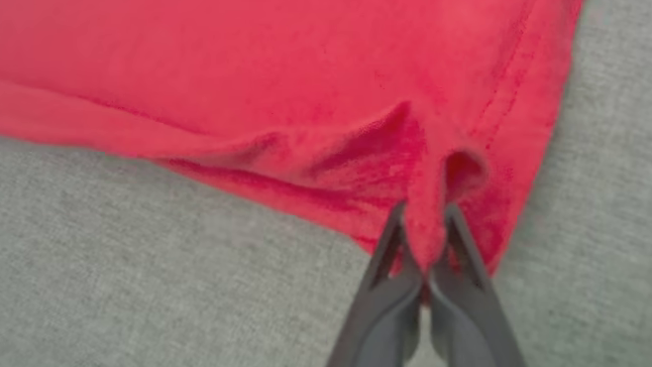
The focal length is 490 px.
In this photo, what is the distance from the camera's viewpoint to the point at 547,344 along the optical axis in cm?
11.4

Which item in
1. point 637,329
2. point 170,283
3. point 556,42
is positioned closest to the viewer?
point 637,329

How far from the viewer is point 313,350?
0.439 feet

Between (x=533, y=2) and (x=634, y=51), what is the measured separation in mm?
33

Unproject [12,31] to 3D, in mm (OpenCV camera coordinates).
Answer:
(-117, -58, 203)

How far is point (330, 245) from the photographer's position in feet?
0.458

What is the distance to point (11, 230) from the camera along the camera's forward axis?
0.181 m

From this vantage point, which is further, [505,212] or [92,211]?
[92,211]

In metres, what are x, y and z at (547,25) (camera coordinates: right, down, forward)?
(0.065, -0.047, 0.134)

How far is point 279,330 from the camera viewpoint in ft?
0.454

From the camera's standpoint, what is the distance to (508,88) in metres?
0.133

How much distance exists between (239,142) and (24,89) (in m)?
0.096

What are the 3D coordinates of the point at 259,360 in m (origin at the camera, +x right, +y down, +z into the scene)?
(-0.018, 0.049, 0.139)

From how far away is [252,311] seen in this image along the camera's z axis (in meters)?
0.143

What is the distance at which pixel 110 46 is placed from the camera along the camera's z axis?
185 mm

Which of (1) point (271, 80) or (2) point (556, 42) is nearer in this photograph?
(2) point (556, 42)

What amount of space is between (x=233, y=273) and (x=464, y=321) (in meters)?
0.091

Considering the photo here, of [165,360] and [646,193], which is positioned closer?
[646,193]

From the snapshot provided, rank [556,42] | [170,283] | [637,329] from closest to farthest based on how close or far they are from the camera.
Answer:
[637,329]
[556,42]
[170,283]

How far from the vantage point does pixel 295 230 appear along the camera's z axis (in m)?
0.144

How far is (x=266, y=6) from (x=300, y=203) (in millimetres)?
72

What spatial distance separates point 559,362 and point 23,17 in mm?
223

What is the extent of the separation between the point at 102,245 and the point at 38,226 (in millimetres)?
27
